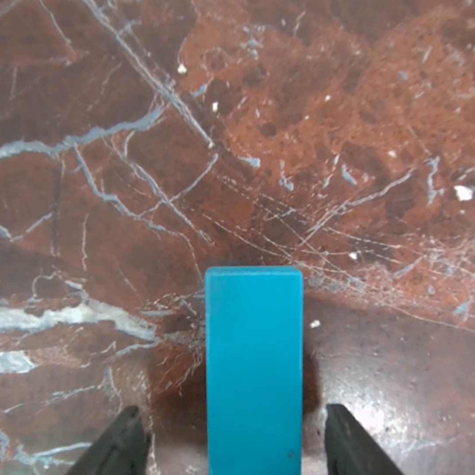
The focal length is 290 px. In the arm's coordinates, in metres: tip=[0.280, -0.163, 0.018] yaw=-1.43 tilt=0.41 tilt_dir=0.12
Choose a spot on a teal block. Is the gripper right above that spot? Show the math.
Teal block: pixel (253, 393)
Going straight down, the gripper lands at: (232, 420)
Gap right in the image: about 0.007 m
Gap up in the image: about 0.011 m
Image right, in the arm's axes = (cos(yaw), sin(yaw)) = (cos(-1.43), sin(-1.43)) = (0.140, -0.990)
Image up, in the arm's axes = (-sin(yaw), cos(yaw)) = (0.990, 0.140)
Move = gap right * image right + gap up * image up = 0.007 * (0.140, -0.990) + 0.011 * (0.990, 0.140) = (0.012, -0.005) m
Target = tip + move = (0.280, -0.163) + (0.012, -0.005) = (0.292, -0.168) m
Length of the move = sqrt(0.012^2 + (-0.005)^2) = 0.013 m
Lined up (within 0.02 m)? 0.013 < 0.02, so yes
